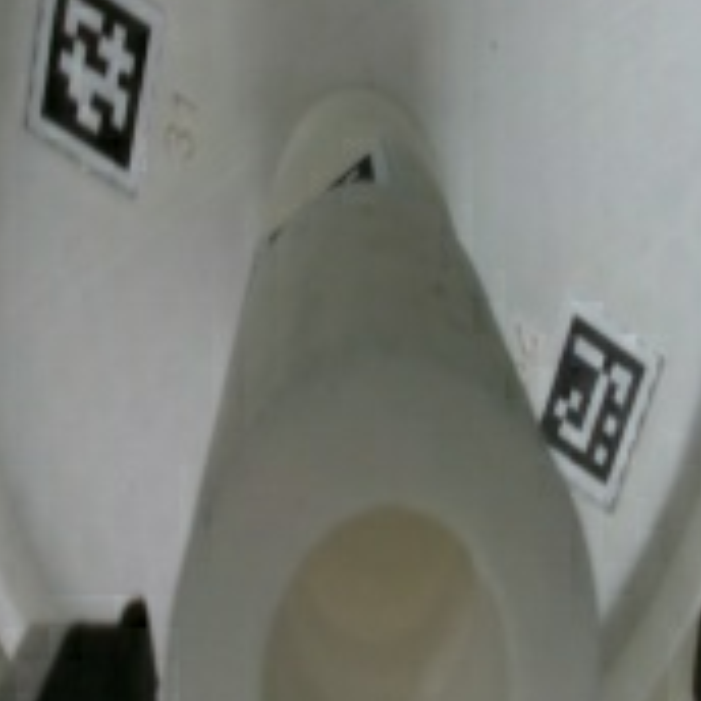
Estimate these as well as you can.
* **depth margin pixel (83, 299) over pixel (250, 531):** 9.8 centimetres
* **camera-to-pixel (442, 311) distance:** 6.8 centimetres
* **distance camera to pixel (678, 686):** 16.1 centimetres
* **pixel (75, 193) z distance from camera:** 15.5 centimetres
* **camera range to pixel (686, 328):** 15.7 centimetres
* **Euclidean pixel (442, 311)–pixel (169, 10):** 10.1 centimetres
